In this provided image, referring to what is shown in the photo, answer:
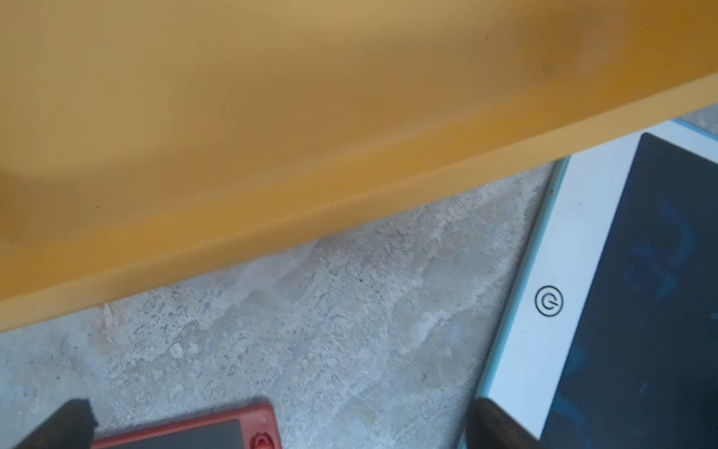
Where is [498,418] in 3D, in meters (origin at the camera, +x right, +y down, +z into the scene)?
(0.029, 0.039, 0.095)

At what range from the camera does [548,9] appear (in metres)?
0.194

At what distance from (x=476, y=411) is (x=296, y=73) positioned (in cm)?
13.7

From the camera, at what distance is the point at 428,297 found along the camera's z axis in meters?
0.188

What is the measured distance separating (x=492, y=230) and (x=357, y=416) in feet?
0.326

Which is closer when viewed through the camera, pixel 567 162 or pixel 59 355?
pixel 59 355

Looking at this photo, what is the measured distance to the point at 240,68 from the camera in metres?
0.165

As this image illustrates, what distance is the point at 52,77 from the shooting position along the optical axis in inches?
5.80

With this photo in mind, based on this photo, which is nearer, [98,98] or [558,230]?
[98,98]

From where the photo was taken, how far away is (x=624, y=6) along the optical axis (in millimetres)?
196

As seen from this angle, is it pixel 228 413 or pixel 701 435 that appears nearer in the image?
pixel 228 413

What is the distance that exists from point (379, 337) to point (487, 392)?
1.99 inches

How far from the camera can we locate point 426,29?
0.598 ft

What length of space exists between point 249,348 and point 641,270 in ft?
0.579

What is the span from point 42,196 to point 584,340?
24.7 centimetres

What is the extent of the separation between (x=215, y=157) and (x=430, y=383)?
0.135 m

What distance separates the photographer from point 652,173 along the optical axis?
20.2cm

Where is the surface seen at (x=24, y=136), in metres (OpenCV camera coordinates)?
(-0.149, -0.036, 0.146)

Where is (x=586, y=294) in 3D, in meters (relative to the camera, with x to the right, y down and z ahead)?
(0.096, 0.028, 0.197)

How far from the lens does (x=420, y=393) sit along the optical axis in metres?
0.188

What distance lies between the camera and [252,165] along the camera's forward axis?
168 millimetres
